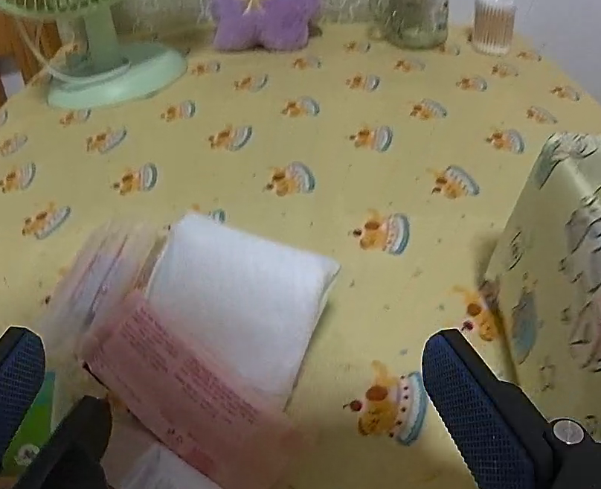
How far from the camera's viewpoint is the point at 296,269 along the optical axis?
0.578ft

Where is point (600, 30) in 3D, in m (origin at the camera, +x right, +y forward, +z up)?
(0.530, 0.597, 0.339)

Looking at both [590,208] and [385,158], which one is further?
[385,158]

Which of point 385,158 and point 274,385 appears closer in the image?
point 274,385

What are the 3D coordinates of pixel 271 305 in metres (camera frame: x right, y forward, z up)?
(-0.011, 0.174, -0.023)

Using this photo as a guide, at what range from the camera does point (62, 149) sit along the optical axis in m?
0.373

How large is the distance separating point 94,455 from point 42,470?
21 mm

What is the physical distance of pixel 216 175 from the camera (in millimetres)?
331

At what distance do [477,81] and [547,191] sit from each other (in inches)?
13.09

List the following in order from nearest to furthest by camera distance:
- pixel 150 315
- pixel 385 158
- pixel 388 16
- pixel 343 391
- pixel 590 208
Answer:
pixel 590 208, pixel 150 315, pixel 343 391, pixel 385 158, pixel 388 16

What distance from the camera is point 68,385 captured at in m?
0.195

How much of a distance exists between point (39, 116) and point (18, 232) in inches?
8.42

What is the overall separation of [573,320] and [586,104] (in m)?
0.387

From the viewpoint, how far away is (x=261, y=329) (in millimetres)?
173

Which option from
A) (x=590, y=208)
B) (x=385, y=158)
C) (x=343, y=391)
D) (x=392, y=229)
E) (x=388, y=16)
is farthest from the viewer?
(x=388, y=16)

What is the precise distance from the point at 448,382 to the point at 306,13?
51.1cm

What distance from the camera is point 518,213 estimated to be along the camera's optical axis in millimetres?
194

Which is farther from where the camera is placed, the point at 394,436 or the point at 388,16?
the point at 388,16

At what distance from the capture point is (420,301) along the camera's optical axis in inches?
9.44

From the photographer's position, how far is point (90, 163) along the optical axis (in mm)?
353

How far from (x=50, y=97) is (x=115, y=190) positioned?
0.235 meters

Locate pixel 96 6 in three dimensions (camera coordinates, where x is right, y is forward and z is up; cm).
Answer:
(-19.1, 36.5, 22.8)

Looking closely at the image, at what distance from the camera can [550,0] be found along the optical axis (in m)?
0.574
